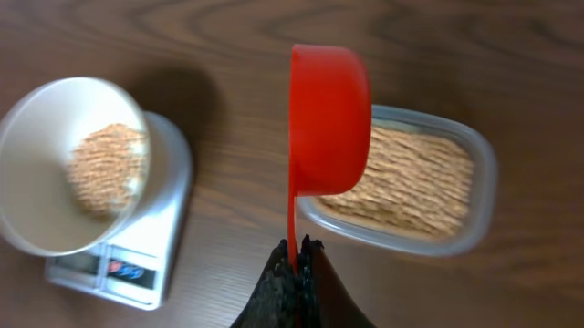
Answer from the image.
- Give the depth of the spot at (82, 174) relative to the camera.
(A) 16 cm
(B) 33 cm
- B
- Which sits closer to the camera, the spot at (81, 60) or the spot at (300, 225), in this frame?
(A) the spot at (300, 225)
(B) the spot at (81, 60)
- A
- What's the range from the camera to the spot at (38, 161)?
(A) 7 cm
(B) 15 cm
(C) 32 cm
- C
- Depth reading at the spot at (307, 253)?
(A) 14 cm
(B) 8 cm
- B
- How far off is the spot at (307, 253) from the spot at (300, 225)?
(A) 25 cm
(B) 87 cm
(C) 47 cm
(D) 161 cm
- A
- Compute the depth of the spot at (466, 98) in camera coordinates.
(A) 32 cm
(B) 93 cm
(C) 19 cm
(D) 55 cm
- A
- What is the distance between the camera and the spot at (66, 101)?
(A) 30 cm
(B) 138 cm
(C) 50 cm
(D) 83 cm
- A
